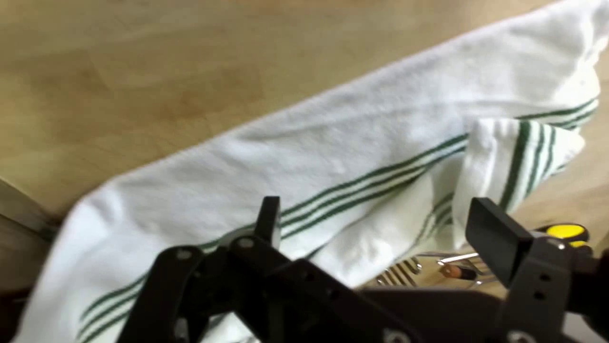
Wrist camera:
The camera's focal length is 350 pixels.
[INFO] the pale wooden table at 142,95 z-depth: 18.0 cm.
[INFO] depth at the surface at 286,141: 21.6 cm.
[INFO] farther object (the surface at 228,128 | the surface at 206,283): The surface at 228,128.
[INFO] direct distance the surface at 68,200–the pale wooden table at 142,95: 9.0 cm.
[INFO] the surface at 206,283 distance from the surface at 87,151: 13.4 cm.
